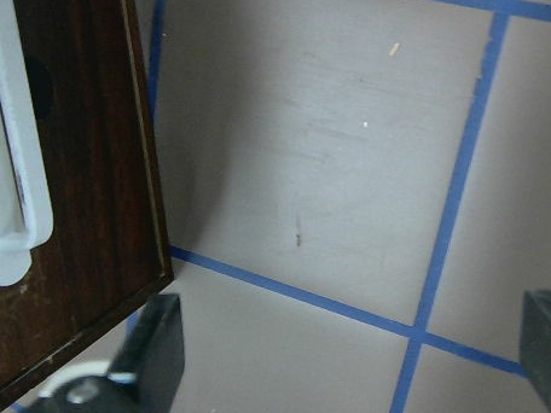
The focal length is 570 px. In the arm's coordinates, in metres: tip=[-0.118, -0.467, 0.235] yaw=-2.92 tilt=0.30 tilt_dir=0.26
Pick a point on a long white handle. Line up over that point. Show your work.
Long white handle: pixel (3, 178)
Going straight down, the gripper lands at: (439, 151)
Offset right in the picture: about -0.203 m
Offset up in the picture: about 0.007 m (measured in the arm's xy plane; from this camera angle, the point appears below the landing spot)
Picture right, in the arm's axes = (cos(yaw), sin(yaw)) = (cos(-2.92), sin(-2.92)) = (-0.976, -0.220)
Picture up, in the arm's axes = (-sin(yaw), cos(yaw)) = (0.220, -0.976)
Move = offset right * picture right + offset up * picture up = -0.203 * (-0.976, -0.220) + 0.007 * (0.220, -0.976) = (0.200, 0.038) m
Target = tip + move = (-0.118, -0.467) + (0.200, 0.038) = (0.082, -0.429) m
Length of the move = sqrt(0.200^2 + 0.038^2) = 0.204 m
Already lined up (within 0.02 m)? 0.204 >= 0.02, so no
